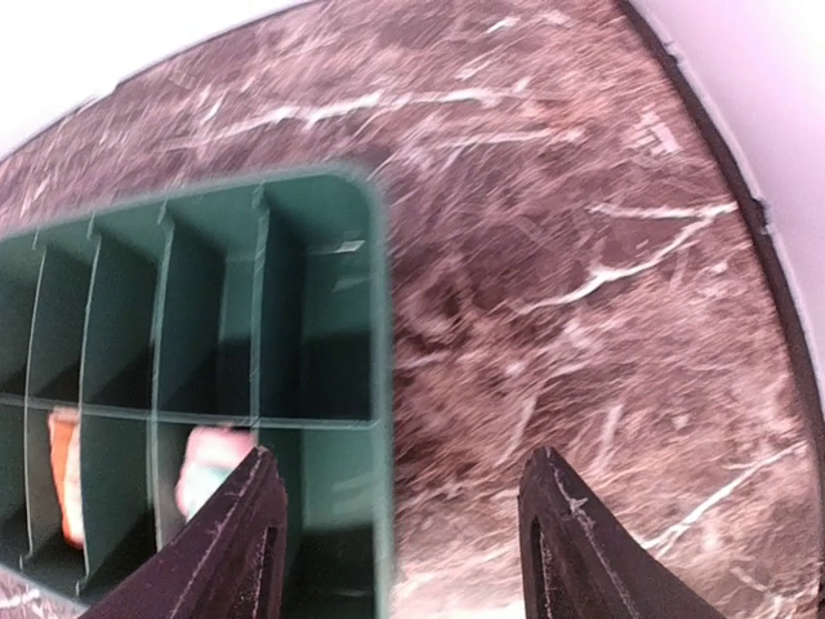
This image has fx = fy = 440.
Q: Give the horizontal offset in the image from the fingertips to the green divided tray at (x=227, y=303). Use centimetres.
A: 11.7 centimetres left
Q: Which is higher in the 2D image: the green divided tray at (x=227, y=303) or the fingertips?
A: the green divided tray at (x=227, y=303)
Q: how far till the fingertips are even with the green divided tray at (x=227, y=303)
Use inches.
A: about 7.0 inches
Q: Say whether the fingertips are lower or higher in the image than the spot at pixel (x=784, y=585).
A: higher
